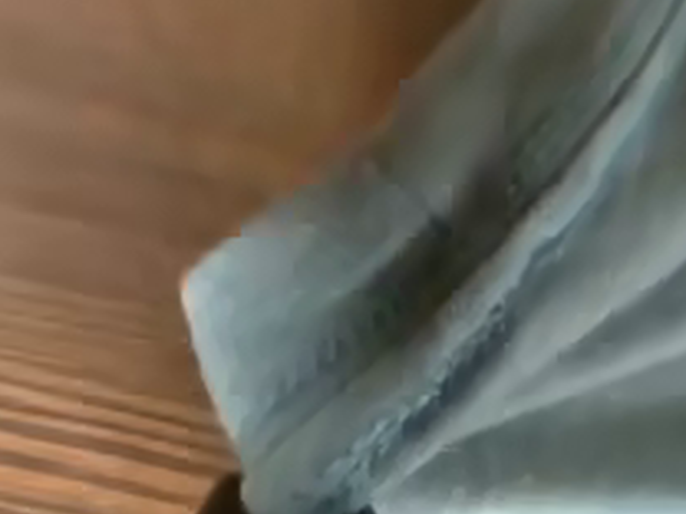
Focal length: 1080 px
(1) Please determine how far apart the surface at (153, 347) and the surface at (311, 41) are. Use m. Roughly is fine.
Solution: 0.06 meters.
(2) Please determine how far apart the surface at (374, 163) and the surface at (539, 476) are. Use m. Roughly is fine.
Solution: 0.06 meters.
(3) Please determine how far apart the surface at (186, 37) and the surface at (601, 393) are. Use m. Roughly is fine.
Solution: 0.09 meters.
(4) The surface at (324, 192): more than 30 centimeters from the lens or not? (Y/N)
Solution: N.
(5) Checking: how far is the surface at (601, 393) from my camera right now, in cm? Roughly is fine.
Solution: 19 centimeters.
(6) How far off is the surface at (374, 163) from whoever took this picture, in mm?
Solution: 170 millimeters.
